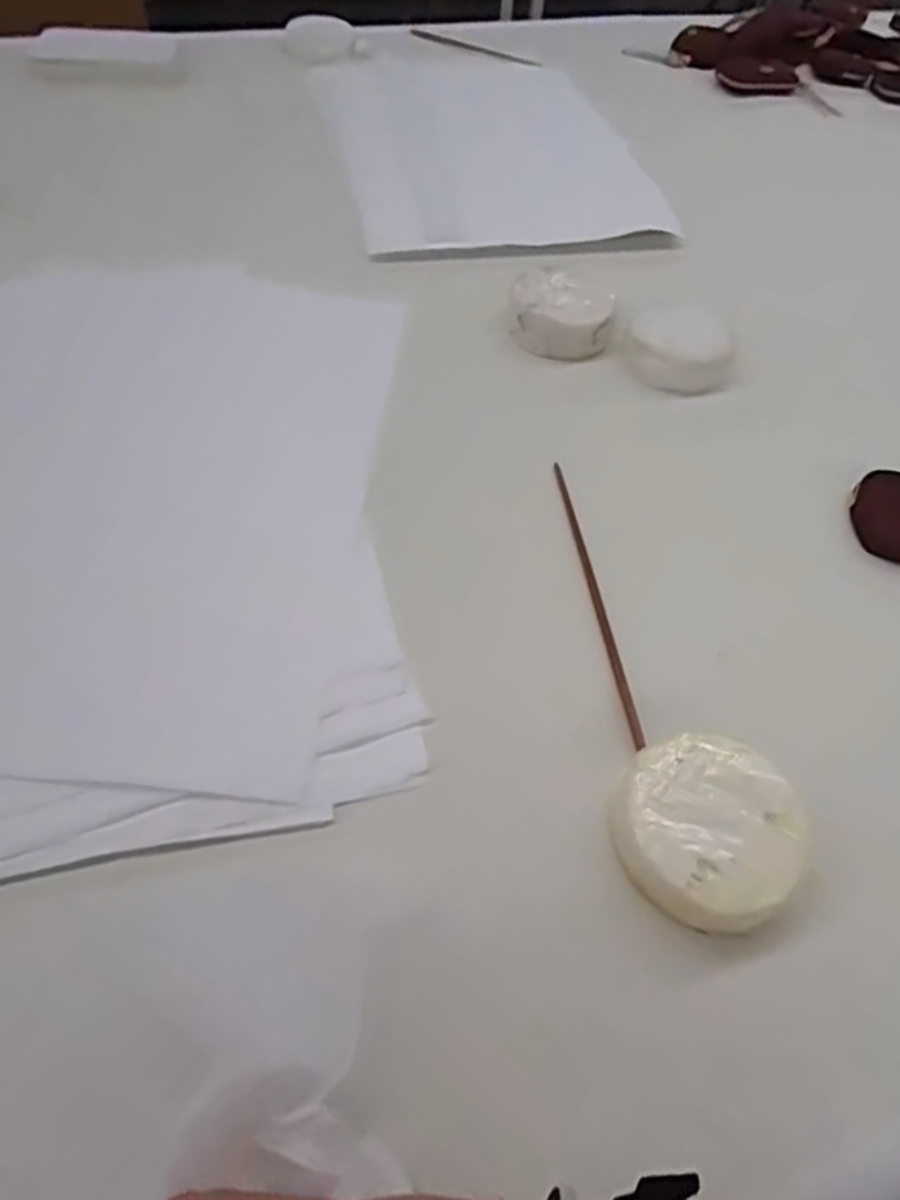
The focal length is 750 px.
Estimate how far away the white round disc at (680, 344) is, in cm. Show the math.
Edge pixels: (624, 350), (735, 350)
Actual span ≈ 10.0 cm
Span in pixels = 735 - 624 = 111 px
Depth = focal length * actual span / span in pixels = 750 * 10.0 / 111 = 67.6 cm
